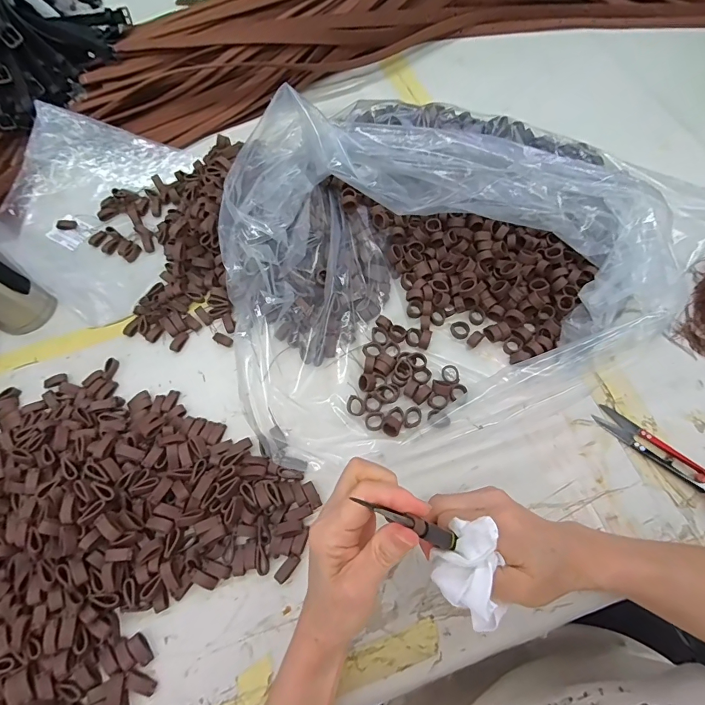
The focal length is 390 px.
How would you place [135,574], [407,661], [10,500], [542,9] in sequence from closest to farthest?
[407,661], [135,574], [10,500], [542,9]

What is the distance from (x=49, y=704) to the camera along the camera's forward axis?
297 mm

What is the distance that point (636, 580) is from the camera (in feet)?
0.838

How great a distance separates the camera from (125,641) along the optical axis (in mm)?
319

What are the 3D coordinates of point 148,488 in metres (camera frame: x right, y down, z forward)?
(-0.178, 0.120, 0.351)

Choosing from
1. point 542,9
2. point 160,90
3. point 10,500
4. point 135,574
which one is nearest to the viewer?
point 135,574

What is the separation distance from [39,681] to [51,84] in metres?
0.701

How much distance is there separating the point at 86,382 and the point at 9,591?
0.188m

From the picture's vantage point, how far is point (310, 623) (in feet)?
0.793

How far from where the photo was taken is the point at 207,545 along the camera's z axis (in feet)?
1.119

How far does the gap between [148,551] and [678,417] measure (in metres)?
0.488

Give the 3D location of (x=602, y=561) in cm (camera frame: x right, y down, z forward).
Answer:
(17.1, 14.3, 26.0)

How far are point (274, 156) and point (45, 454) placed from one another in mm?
344

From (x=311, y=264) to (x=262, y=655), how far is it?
13.95 inches

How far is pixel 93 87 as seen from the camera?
587 mm

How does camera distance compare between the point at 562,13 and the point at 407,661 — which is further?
the point at 562,13

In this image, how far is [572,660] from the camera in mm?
359

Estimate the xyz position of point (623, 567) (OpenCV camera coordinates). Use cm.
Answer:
(18.4, 14.6, 25.9)

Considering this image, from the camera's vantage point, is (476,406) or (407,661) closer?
(407,661)

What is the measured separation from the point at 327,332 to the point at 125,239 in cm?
29.3

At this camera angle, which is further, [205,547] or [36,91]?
[36,91]

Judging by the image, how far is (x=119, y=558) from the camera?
32.8 cm

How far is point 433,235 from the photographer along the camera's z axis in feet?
1.451
